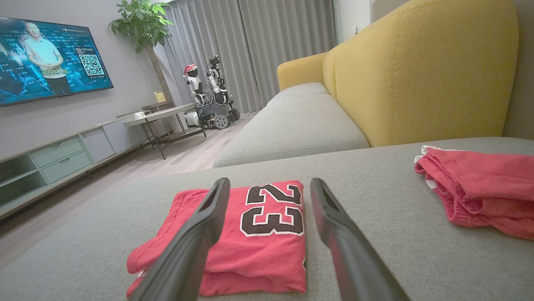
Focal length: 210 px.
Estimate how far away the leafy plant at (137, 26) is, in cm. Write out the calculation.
Real span ≈ 72.1 cm
Endpoints: (108, 26), (165, 26)
Span in the image = 165 - 108 = 57 px
Distance = focal length · real span / span in the image = 210 · 72.1 / 57 = 265.6 cm
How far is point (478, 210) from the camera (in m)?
0.200
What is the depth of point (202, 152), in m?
2.102
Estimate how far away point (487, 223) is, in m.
0.204
